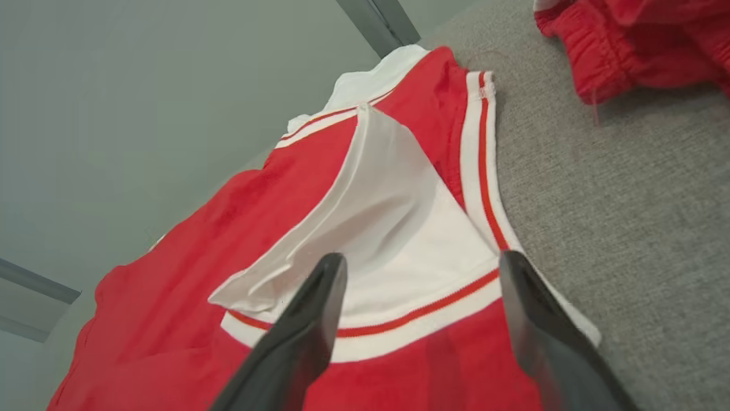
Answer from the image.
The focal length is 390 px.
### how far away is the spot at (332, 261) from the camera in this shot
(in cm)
10.4

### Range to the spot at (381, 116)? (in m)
0.157

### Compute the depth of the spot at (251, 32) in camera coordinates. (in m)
0.577

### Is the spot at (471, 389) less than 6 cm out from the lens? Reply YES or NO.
NO

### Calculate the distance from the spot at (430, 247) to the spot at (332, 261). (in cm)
6.1

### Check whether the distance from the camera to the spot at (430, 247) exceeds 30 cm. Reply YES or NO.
NO

